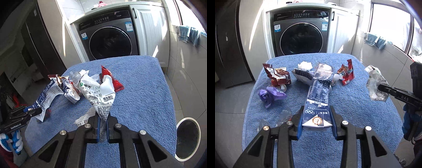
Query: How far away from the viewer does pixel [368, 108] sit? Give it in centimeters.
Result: 22.2 centimetres
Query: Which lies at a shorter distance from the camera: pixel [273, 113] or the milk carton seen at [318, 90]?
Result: the milk carton seen at [318, 90]
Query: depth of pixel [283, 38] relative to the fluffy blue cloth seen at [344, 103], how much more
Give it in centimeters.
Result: 43.5 centimetres
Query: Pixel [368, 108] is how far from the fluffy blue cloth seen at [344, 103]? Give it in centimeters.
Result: 9.2 centimetres
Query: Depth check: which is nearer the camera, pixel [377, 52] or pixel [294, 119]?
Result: pixel [294, 119]
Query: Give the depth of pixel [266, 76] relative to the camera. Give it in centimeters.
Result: 30.1 centimetres
